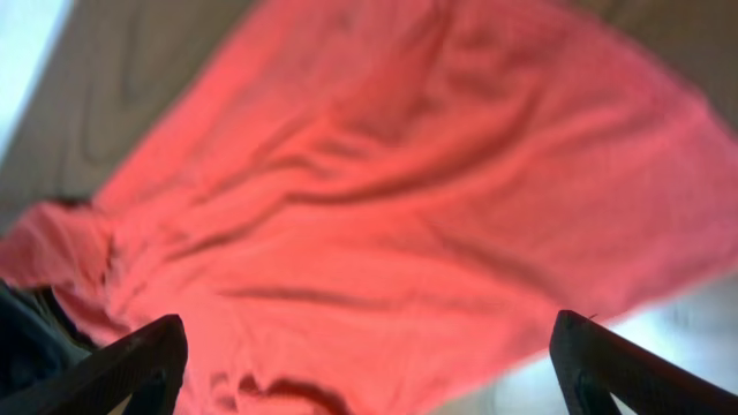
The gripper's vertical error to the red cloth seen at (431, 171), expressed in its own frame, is 25 mm down.
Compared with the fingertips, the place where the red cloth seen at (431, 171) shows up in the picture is higher.
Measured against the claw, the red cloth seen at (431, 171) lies right.
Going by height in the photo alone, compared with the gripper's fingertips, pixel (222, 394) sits lower.
